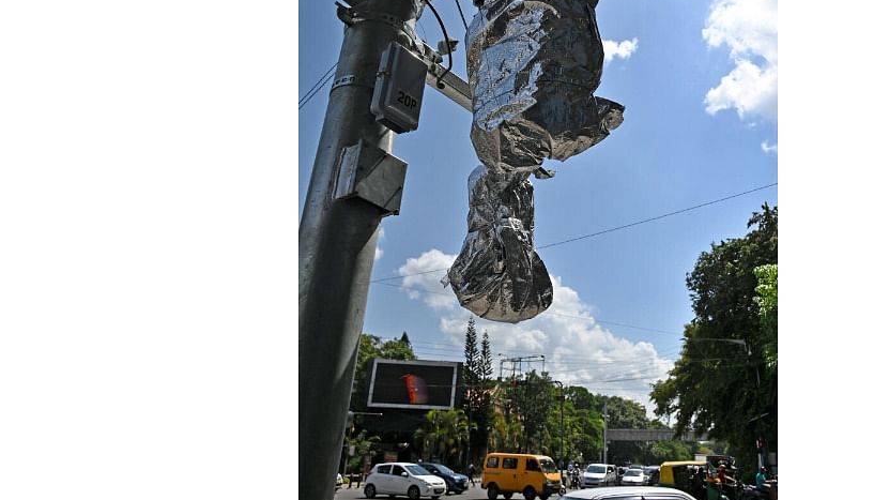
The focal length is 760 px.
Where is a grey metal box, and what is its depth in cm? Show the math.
Location: (399, 90)
Endpoints: (397, 132), (401, 46)
Size in pixels = √((401 − 397)² + (132 − 46)²) = 86 px
Actual size ≈ 30.6 cm
Depth = focal length × actual size ÷ size in pixels = 760 × 30.6 ÷ 86 = 270.4 cm
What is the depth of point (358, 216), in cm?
275.2
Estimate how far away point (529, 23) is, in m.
2.286
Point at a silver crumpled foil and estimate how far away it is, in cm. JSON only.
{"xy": [524, 90], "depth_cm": 220.6}
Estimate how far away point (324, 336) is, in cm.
271.2
